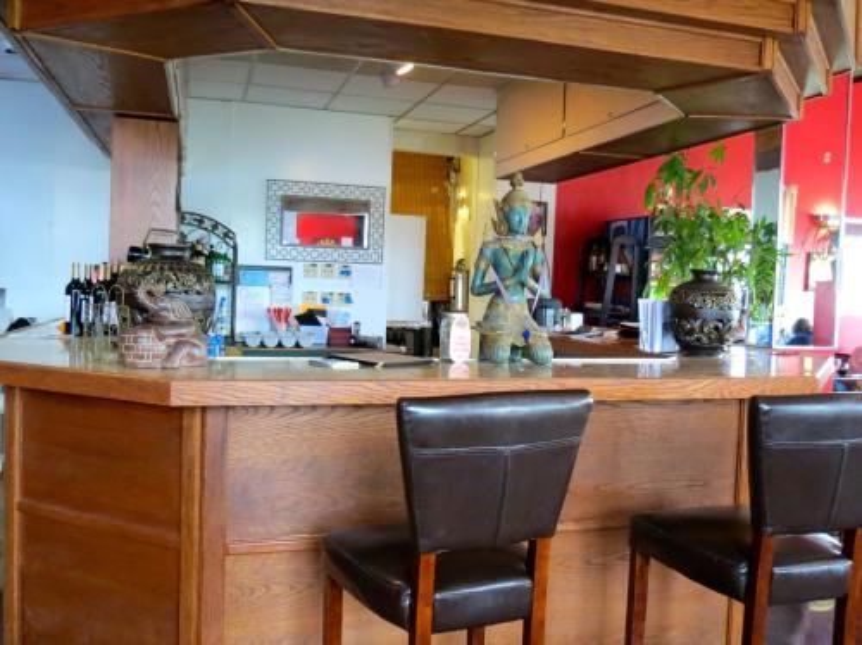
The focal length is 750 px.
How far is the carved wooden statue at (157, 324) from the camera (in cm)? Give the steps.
Edge pixels: (119, 336), (205, 336)
True size ≈ 21.4 cm
Size in the image = 205 - 119 = 86 px
Depth = focal length * true size / size in the image = 750 * 21.4 / 86 = 186.6 cm
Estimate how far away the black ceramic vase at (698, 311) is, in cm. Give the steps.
Edge pixels: (702, 269), (702, 354)
True size ≈ 30.9 cm
Size in the image = 354 - 269 = 85 px
Depth = focal length * true size / size in the image = 750 * 30.9 / 85 = 272.6 cm
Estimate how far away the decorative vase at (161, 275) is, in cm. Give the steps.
Edge pixels: (150, 229), (207, 332)
True size ≈ 32.7 cm
Size in the image = sqrt((207 - 150)^2 + (332 - 229)^2) = 118 px
Depth = focal length * true size / size in the image = 750 * 32.7 / 118 = 207.8 cm
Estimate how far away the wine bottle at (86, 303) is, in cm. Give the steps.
Edge pixels: (87, 264), (84, 334)
True size ≈ 32.8 cm
Size in the image = sqrt((87 - 84)^2 + (334 - 264)^2) = 70 px
Depth = focal length * true size / size in the image = 750 * 32.8 / 70 = 351.4 cm
